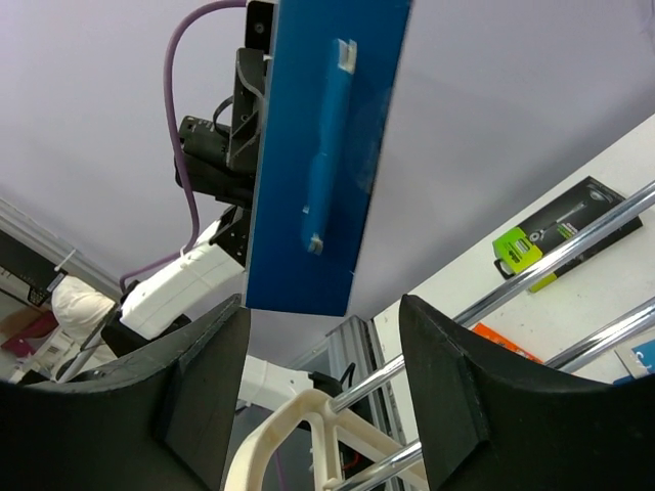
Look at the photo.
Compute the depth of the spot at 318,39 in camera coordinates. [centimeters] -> Maybe 9.8 cm.
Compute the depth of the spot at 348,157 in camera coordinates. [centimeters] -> Maybe 10.8 cm.
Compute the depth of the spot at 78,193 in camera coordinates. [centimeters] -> Maybe 73.6 cm.
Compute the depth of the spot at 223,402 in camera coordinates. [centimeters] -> Maybe 10.9 cm.
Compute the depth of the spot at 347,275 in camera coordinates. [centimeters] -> Maybe 12.4 cm.
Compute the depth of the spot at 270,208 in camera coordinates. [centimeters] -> Maybe 11.4 cm.
